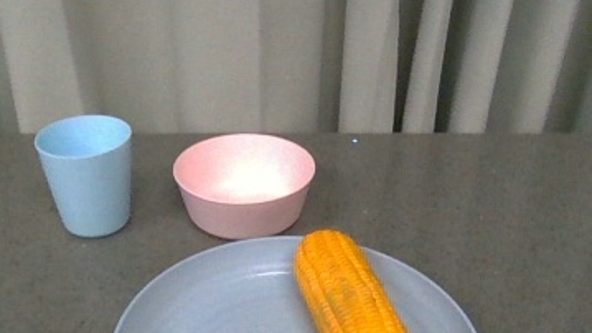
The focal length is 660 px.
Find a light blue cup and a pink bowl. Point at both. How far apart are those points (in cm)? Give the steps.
Light blue cup: pixel (101, 210), depth ≈ 53.6 cm
Pink bowl: pixel (244, 182), depth ≈ 60.7 cm
Offset in the image plane ≈ 12.1 cm
Depth offset = 60.7 - 53.6 = 7.1 cm
Total distance = sqrt(offset in the image plane^2 + depth offset^2) = sqrt(12.1^2 + 7.1^2) = 14.0 cm
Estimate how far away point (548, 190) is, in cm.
61.5
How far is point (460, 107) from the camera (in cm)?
70.8
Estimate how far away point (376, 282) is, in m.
0.423
